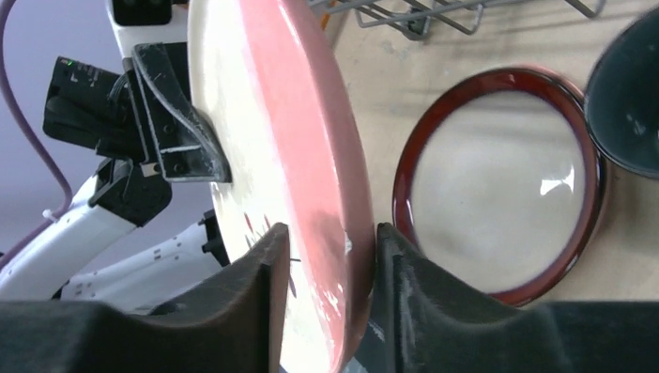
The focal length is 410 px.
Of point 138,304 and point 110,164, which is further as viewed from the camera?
point 138,304

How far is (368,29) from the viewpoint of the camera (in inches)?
22.83

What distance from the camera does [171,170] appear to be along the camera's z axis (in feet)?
1.009

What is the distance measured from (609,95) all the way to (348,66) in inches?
16.76

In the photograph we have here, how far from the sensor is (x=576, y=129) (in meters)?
0.281

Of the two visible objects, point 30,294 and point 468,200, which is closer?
point 468,200

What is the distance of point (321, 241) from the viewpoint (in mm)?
151

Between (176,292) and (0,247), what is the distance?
0.388 metres

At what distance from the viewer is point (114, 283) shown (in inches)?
19.48

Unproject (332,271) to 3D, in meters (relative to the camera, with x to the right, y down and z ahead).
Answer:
(0.001, 0.030, 0.143)

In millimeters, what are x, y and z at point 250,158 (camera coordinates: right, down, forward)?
(-43, -15, 225)

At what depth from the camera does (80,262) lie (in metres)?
0.445

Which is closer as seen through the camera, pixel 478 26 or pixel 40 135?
pixel 478 26

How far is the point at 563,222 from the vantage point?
0.939 feet

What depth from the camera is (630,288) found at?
258 millimetres

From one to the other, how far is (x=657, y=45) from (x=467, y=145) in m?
0.170

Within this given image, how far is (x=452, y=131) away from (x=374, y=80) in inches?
7.56

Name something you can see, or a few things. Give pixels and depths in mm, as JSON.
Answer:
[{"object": "dark plate", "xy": [496, 184], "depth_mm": 338}]
